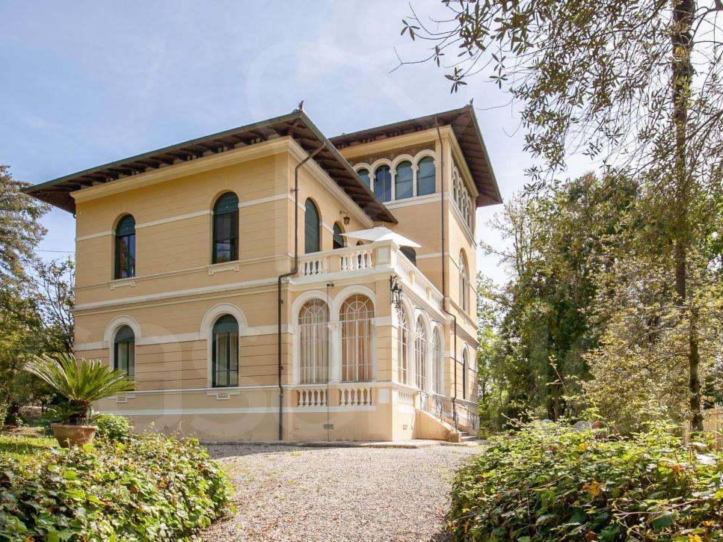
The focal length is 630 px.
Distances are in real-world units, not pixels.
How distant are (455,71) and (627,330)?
7.66m

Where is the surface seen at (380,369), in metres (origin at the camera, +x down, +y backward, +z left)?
(2.40, -15.31, -0.46)

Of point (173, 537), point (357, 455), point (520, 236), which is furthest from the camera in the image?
point (520, 236)

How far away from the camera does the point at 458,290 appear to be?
2427 cm

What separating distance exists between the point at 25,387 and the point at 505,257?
68.0ft

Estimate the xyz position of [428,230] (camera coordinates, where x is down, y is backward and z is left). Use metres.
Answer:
(-1.44, -22.28, -2.41)

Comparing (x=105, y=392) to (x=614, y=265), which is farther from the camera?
(x=614, y=265)

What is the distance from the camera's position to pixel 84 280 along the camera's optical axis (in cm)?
2026

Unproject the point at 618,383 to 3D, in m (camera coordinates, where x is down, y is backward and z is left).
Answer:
(1.89, -10.32, -4.31)

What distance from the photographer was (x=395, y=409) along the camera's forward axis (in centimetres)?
1518

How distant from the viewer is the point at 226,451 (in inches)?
506

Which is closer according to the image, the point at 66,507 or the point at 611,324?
the point at 66,507

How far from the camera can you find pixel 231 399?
1688 cm

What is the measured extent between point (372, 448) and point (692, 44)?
9.77 m

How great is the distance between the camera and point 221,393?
1707 cm

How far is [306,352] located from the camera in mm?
16491

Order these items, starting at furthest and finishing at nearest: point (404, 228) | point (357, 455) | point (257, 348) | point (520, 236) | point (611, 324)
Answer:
point (520, 236) → point (404, 228) → point (257, 348) → point (611, 324) → point (357, 455)

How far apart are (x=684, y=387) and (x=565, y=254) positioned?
415cm

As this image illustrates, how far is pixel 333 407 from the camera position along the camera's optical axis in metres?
15.6

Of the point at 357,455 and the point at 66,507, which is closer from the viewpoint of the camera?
the point at 66,507

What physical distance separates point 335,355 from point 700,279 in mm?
8508

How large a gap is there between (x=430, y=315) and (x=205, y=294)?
6756 millimetres

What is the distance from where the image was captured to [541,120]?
6.40 metres
